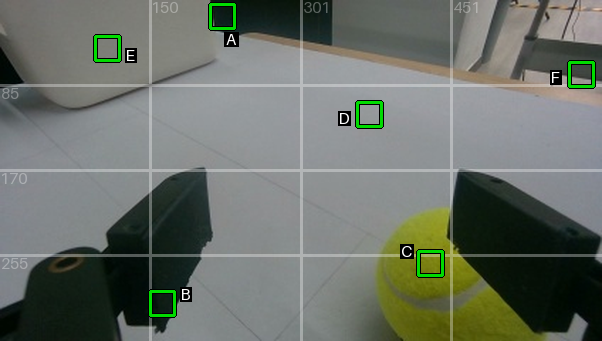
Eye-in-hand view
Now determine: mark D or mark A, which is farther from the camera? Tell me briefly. Mark A, by depth.
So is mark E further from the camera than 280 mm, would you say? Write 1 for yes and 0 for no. 1
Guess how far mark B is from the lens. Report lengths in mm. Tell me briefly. Depth: 67 mm.
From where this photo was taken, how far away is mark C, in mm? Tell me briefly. Close to 115 mm.
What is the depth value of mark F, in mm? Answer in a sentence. It's roughly 1356 mm from the lens.
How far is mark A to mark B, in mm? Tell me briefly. Estimated: 1430 mm.
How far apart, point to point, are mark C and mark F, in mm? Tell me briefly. Roughly 1781 mm.
